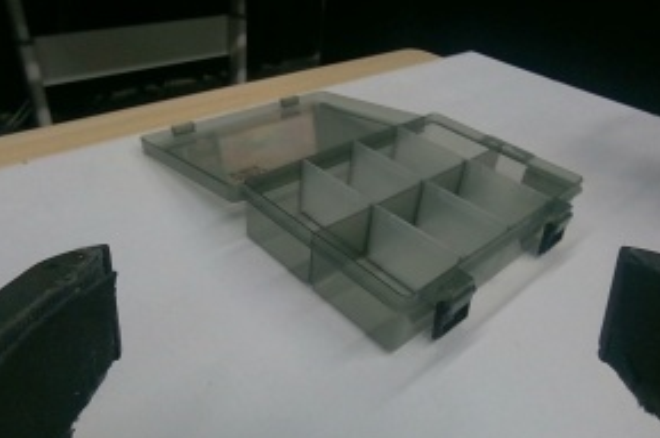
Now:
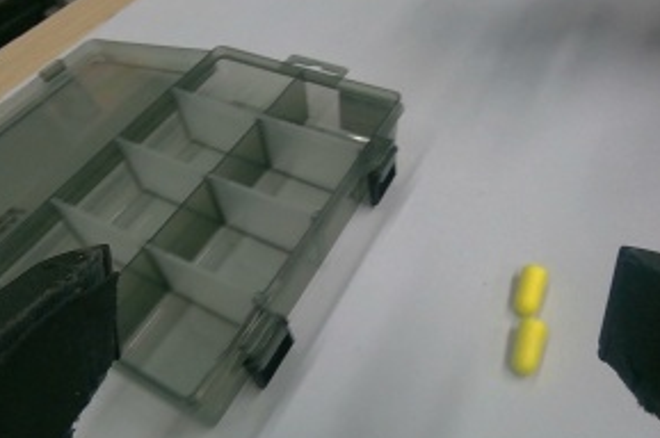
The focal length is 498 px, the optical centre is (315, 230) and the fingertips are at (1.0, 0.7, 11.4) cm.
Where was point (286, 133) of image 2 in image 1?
[485, 177]
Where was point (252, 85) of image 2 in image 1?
[456, 144]
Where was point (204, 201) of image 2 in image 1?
[411, 200]
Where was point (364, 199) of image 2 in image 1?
[532, 247]
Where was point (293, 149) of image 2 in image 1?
[487, 189]
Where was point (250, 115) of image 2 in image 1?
[458, 157]
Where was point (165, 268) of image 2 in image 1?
[377, 230]
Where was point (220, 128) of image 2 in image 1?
[424, 165]
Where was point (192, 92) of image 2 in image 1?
[415, 133]
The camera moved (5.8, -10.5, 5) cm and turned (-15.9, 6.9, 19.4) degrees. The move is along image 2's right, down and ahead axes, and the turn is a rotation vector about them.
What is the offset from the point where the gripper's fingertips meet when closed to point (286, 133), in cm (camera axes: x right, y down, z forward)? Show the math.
Same point in image 1: (485, 177)
Lens distortion: small
Corrected for the turn = (485, 177) rotated by (15.9, -6.9, -19.4) degrees = (380, -12)
Disparity in y = -12 - 133 = -145 px
Pixels from centre = -12 - 230 = -242 px
Depth = (focal length * move down - pixels from centre * move ahead) / disparity = (498 * (-10.5) - (-242) * 5) / (-145) = (-5229 - (-1210)) / (-145) = -4019 / (-145) = 27.7 cm
Right of the camera = (x - centre x) * depth / focal length = (286 - 315) * 27.7 / 498 = -1.6 cm
Down from the camera = (y - centre y) * depth / focal length = (133 - 230) * 27.7 / 498 = -5.4 cm
Offset = (right, down, depth) - fingertips = (-1.6, -5.4, 27.7) - (1.0, 0.7, 11.4) = (-2.6, -6.1, 16.3) cm
Between the fingers? no
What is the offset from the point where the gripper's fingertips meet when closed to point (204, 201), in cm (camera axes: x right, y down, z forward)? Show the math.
Same point in image 1: (411, 200)
Lens distortion: small
Corrected for the turn = (411, 200) rotated by (15.9, -6.9, -19.4) degrees = (315, 37)
Disparity in y = 37 - 201 = -164 px
Pixels from centre = 37 - 230 = -193 px
Depth = (focal length * move down - pixels from centre * move ahead) / disparity = (498 * (-10.5) - (-193) * 5) / (-164) = (-5229 - (-965)) / (-164) = -4264 / (-164) = 26.0 cm
Right of the camera = (x - centre x) * depth / focal length = (204 - 315) * 26.0 / 498 = -5.8 cm
Down from the camera = (y - centre y) * depth / focal length = (201 - 230) * 26.0 / 498 = -1.5 cm
Offset = (right, down, depth) - fingertips = (-5.8, -1.5, 26.0) - (1.0, 0.7, 11.4) = (-6.8, -2.2, 14.6) cm
Between the fingers? no
